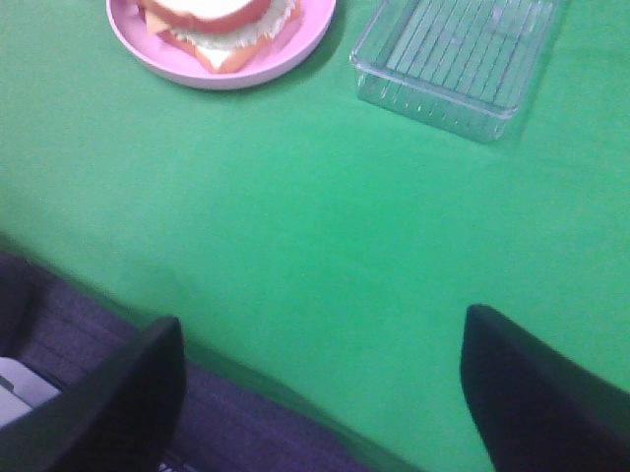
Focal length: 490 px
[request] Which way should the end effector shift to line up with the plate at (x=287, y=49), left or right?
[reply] Left.
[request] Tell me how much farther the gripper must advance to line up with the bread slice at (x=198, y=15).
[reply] 12.9 in.
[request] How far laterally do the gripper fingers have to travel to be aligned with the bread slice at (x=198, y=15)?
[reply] Left 3.4 in.
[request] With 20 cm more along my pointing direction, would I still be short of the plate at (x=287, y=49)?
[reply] Yes.
